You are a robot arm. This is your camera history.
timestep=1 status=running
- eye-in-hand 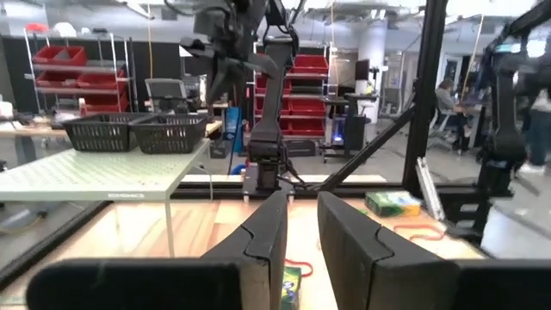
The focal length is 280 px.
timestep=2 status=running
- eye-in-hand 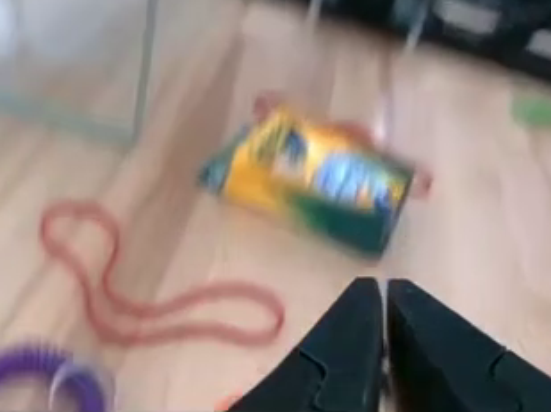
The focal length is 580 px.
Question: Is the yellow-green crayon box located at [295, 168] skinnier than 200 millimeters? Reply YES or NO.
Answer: YES

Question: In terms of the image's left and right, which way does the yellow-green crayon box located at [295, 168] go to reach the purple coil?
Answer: Left

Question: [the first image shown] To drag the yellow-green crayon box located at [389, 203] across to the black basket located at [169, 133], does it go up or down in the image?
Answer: Up

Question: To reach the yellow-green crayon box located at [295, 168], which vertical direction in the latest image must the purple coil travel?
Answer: Up

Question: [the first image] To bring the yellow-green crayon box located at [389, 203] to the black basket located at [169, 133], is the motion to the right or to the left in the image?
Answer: Left

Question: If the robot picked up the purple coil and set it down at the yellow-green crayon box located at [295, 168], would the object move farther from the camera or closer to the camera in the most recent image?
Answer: Farther

